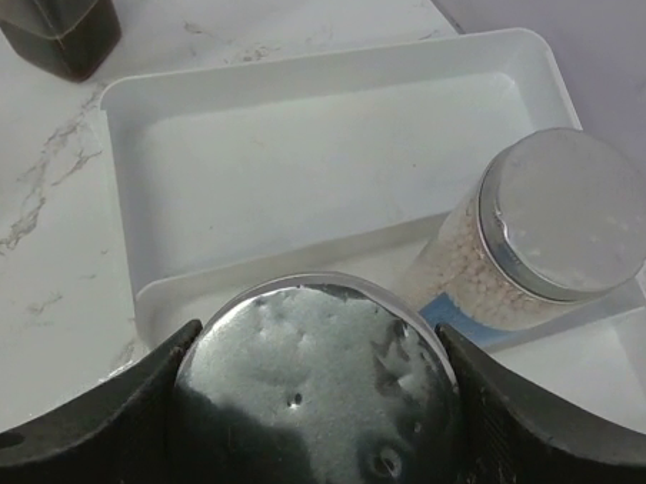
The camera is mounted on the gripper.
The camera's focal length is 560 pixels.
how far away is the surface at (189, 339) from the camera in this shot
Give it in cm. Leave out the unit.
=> 13.1
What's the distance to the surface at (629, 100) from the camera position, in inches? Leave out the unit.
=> 12.8
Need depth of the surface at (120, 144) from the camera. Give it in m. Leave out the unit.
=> 0.327
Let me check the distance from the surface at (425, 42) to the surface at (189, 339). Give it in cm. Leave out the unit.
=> 27.0
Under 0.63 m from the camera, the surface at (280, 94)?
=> Yep.
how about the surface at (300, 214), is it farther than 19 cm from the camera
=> Yep.
